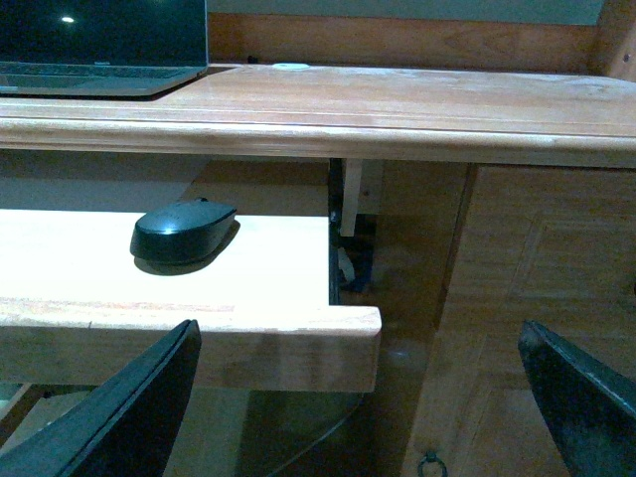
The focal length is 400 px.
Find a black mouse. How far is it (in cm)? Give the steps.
Position in the image: (177, 234)
Edge pixels: (131, 241), (230, 224)
Size in pixels = √((230 − 131)² + (241 − 224)²) = 100 px
True size ≈ 7.2 cm
Distance from the camera = focal length × true size / size in pixels = 400 × 7.2 / 100 = 28.8 cm
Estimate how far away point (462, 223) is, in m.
0.375
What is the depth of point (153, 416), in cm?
7.9
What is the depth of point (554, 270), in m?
0.396
